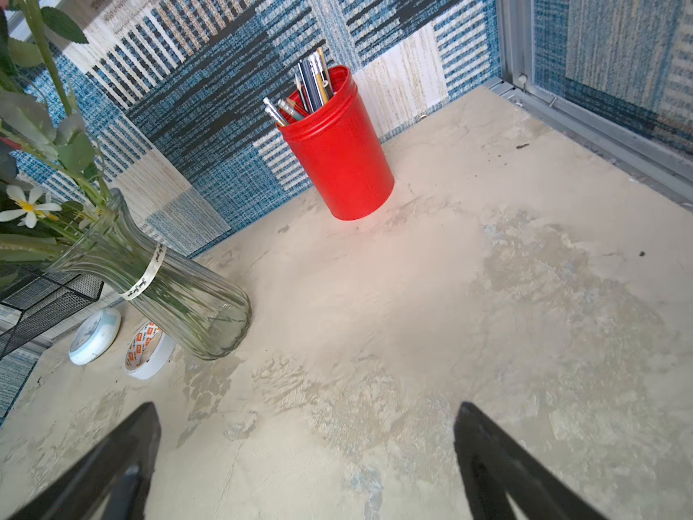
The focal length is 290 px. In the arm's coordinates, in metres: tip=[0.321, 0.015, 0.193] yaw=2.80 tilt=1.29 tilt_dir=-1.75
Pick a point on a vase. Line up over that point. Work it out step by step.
Vase: at (190, 300)
Going straight down, the gripper lands at: (443, 503)
Offset right in the image ≈ -0.210 m
Offset up in the image ≈ 0.173 m
Image right, in the arm's axes = (cos(yaw), sin(yaw)) = (cos(2.80), sin(2.80)) = (-0.942, 0.335)
Image up, in the arm's axes = (-sin(yaw), cos(yaw)) = (-0.335, -0.942)
Move = offset right × image right + offset up × image up = -0.210 × (-0.942, 0.335) + 0.173 × (-0.335, -0.942) = (0.140, -0.233) m
Target = tip + move = (0.321, 0.015) + (0.140, -0.233) = (0.461, -0.218) m
Length of the move = √(0.140² + (-0.233)²) = 0.272 m
Lined up to begin with (within 0.02 m)? 0.272 ≥ 0.02, so no
